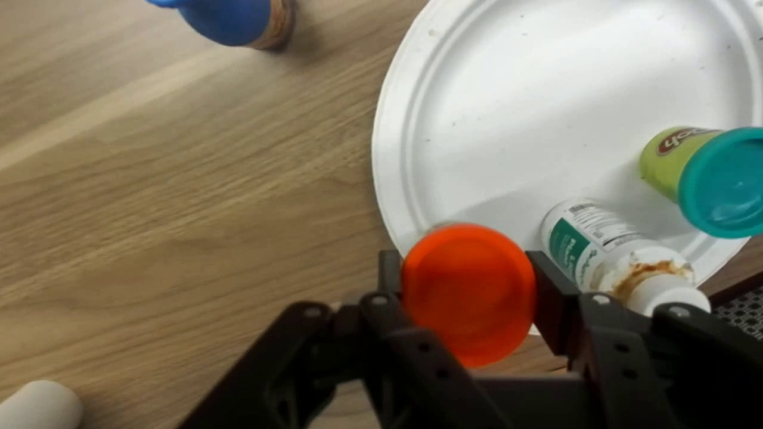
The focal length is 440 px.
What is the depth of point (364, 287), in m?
0.277
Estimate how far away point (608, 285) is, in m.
0.194
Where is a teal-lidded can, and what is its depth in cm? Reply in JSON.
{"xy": [723, 179], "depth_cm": 19.8}
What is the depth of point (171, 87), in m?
0.237
